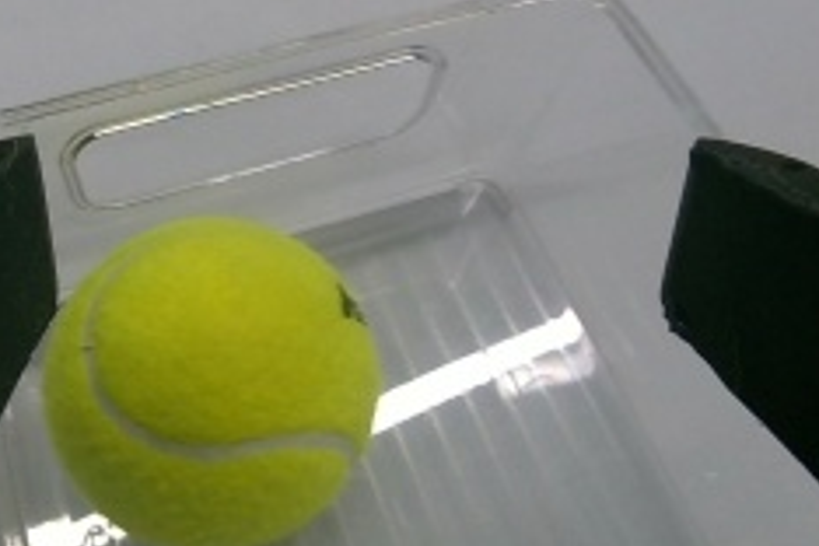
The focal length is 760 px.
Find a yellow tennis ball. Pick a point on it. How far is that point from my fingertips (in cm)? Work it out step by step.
Where the fingertips would meet: at (345, 212), depth ≈ 10.8 cm
Yellow tennis ball: at (208, 386), depth ≈ 12.7 cm
Forward = object depth - fingertip depth = 12.7 - 10.8 = 1.9 cm
Right of the fingertips ≈ -2.2 cm
Down from the fingertips ≈ 2.8 cm
Total distance = sqrt(forward^2 + right^2 + down^2) = sqrt(1.9^2 + (-2.2)^2 + 2.8^2) = 4.0 cm
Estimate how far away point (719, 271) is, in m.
0.091
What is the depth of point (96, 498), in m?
0.132
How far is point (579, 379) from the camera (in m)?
0.199
